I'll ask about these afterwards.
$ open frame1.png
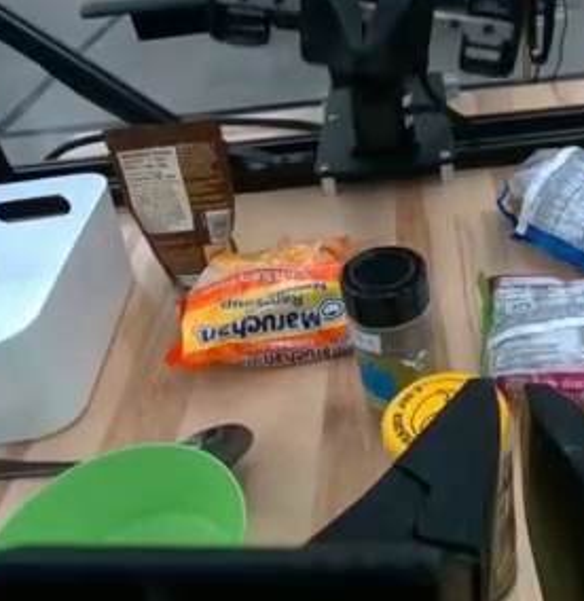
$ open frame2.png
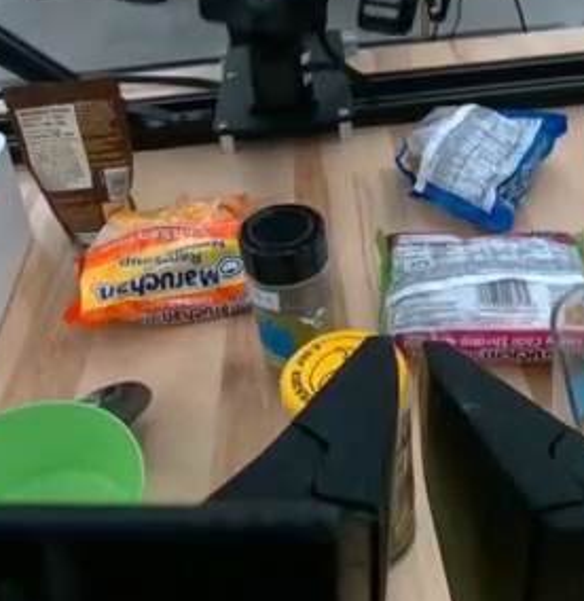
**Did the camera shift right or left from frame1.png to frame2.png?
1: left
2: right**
2: right

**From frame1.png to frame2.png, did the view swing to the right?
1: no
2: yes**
2: yes

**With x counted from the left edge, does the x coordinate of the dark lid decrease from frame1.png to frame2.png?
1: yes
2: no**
1: yes

